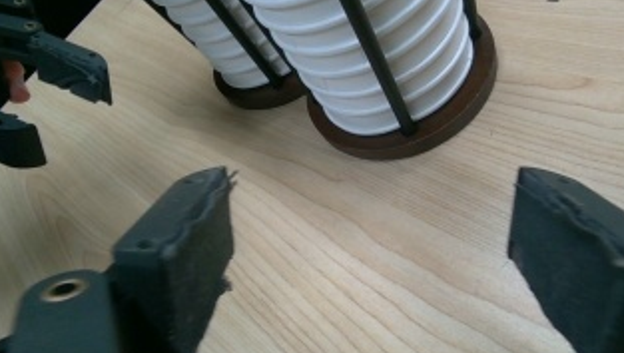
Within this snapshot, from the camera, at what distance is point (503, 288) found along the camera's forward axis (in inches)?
6.56

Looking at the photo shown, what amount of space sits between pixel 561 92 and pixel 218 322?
0.661ft

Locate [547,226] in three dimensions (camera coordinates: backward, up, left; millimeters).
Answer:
(-83, -10, -46)

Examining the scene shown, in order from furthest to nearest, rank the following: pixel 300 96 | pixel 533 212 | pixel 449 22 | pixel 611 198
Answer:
pixel 300 96
pixel 449 22
pixel 611 198
pixel 533 212

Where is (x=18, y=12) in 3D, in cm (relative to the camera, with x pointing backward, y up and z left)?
(-22.5, 8.3, 14.8)

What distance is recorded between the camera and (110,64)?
44.1 cm

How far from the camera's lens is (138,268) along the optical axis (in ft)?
0.22

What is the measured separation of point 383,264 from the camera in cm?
19.6

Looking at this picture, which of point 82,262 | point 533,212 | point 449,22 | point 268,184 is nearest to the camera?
point 533,212

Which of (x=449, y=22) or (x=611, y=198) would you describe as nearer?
(x=611, y=198)

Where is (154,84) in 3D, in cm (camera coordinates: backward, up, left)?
(-37.8, 7.9, 13.4)

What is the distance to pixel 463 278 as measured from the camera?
0.577 feet

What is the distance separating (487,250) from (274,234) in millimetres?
110

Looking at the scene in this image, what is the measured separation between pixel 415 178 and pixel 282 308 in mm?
90

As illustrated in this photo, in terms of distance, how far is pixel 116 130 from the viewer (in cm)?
37.0

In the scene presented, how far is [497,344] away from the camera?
158 millimetres

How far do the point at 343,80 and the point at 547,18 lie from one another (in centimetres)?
12.0

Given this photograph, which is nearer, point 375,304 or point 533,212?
point 533,212

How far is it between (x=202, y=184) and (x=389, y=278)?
0.12m

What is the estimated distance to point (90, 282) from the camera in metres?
0.07

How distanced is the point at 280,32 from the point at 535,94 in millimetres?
124

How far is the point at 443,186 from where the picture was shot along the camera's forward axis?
20.1cm
